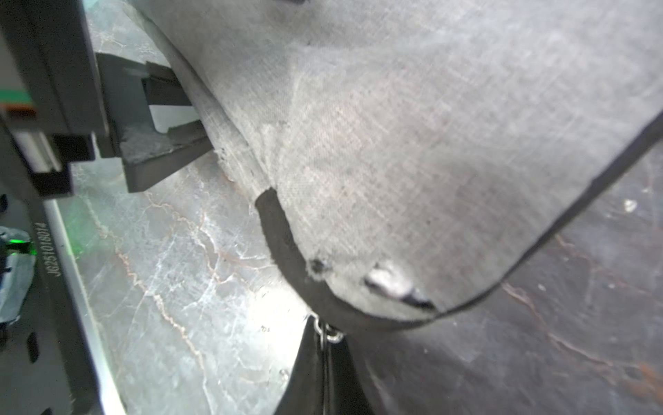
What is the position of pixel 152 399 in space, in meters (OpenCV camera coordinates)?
(-0.082, 0.086, 0.109)

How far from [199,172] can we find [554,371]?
0.605ft

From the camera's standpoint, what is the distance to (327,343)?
0.079 meters

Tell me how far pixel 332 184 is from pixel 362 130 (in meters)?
0.020

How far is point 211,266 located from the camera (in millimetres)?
123

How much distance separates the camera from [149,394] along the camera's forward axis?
0.110m

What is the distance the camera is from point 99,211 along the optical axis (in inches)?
6.06

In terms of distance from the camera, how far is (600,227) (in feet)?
0.289

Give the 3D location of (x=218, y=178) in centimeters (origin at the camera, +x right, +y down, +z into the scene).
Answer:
(-6.5, -1.4, 13.9)

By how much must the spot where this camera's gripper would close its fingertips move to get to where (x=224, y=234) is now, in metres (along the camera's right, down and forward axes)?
(-0.056, -0.035, 0.031)

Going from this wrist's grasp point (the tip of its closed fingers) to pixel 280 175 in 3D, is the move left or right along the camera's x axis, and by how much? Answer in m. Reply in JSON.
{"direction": "left", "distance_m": 0.018}

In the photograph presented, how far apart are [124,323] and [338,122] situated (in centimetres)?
14.9

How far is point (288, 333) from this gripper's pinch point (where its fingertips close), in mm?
20

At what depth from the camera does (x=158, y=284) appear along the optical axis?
12.7 cm

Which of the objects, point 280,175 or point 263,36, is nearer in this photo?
point 280,175

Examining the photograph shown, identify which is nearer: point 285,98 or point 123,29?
point 285,98

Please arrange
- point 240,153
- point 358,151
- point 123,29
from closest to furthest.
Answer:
point 358,151
point 240,153
point 123,29

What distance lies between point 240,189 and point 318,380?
9.8cm

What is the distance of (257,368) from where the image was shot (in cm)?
10.2

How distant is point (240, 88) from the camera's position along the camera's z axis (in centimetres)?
10.9

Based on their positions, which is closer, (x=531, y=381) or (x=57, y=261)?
(x=531, y=381)

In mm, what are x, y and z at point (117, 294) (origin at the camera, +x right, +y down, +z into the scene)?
(-118, 47, 131)

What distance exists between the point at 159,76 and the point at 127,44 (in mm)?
143

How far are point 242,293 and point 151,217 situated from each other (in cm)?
7.9

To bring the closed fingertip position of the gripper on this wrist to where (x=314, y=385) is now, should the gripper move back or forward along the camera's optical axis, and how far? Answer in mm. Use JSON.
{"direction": "back", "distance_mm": 33}

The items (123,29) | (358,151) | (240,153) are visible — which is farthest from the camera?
(123,29)

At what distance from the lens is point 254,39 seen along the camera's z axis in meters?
0.120
